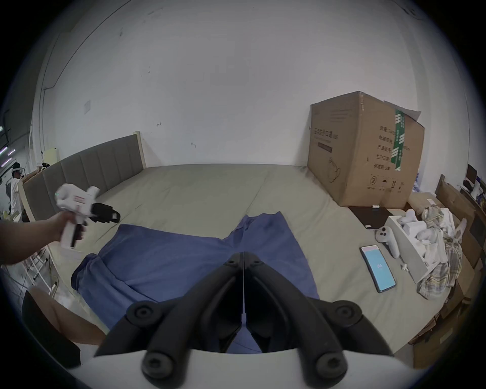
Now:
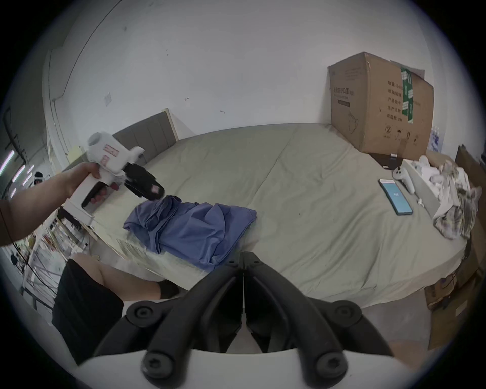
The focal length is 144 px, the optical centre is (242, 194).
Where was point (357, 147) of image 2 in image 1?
[336, 199]
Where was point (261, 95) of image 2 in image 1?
[236, 130]
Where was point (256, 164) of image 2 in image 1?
[215, 224]
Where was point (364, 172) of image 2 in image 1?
[344, 237]
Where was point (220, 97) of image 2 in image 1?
[193, 127]
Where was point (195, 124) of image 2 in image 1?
[163, 153]
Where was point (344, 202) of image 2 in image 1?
[317, 288]
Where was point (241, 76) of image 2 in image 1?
[218, 107]
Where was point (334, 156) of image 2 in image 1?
[310, 214]
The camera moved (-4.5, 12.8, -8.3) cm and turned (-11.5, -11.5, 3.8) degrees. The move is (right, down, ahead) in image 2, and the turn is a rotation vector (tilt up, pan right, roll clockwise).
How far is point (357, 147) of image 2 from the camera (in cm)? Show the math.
Same point in image 1: (336, 199)
Lens distortion: too large to triangulate
Estimated depth ≈ 56.7 cm
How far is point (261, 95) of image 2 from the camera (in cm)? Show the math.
Same point in image 1: (236, 130)
Lens distortion: too large to triangulate
Estimated depth ≈ 100.1 cm
